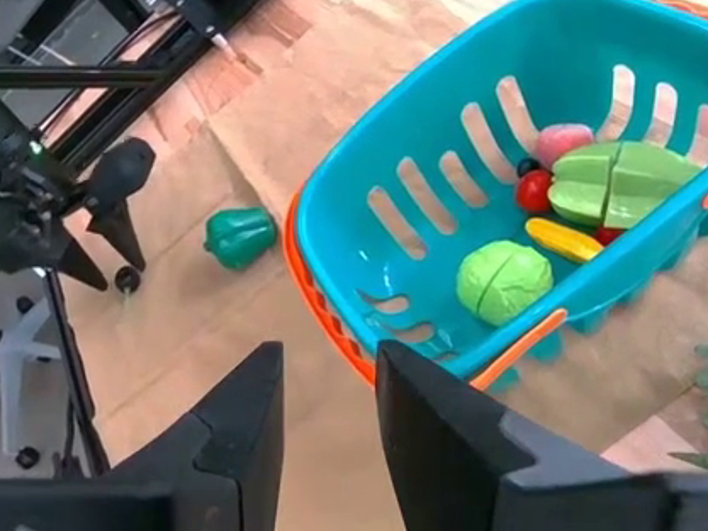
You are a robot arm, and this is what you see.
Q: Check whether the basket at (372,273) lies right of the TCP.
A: yes
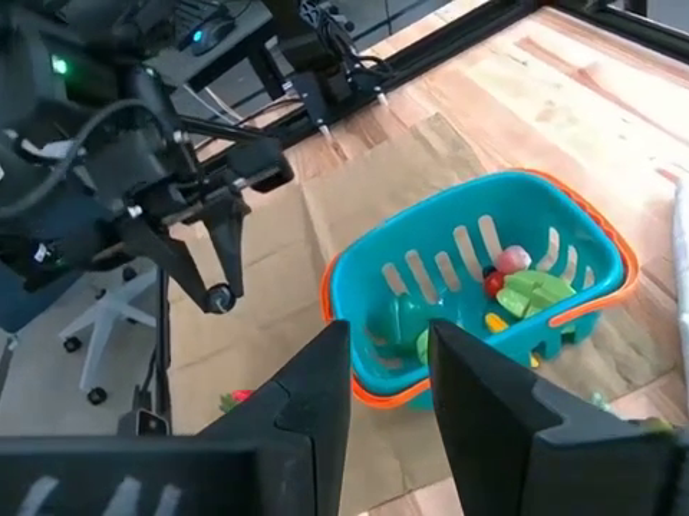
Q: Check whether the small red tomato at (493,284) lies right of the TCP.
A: yes
